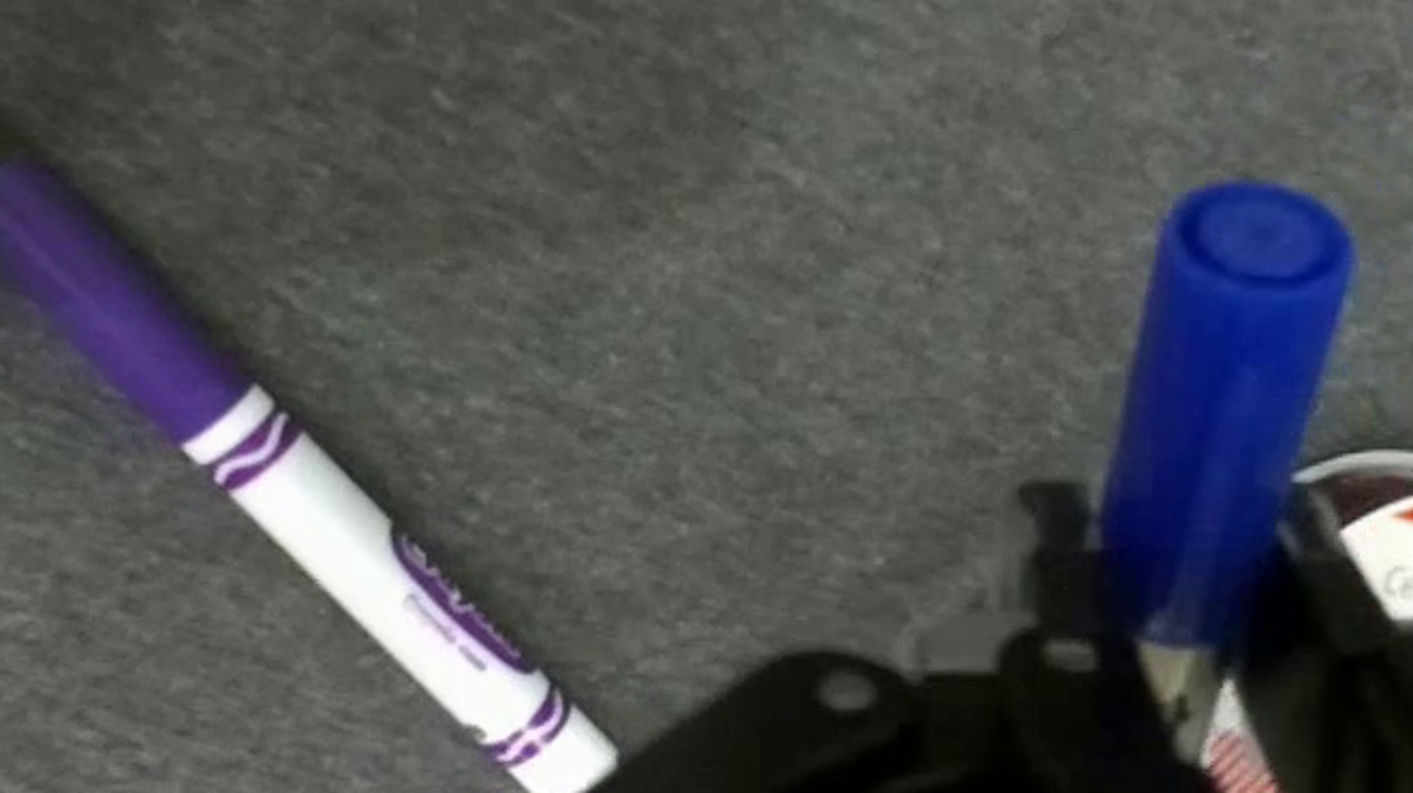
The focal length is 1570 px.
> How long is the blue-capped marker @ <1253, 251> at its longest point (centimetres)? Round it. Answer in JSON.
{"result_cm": 5}
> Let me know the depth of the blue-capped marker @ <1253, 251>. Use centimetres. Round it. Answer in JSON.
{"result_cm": 13}
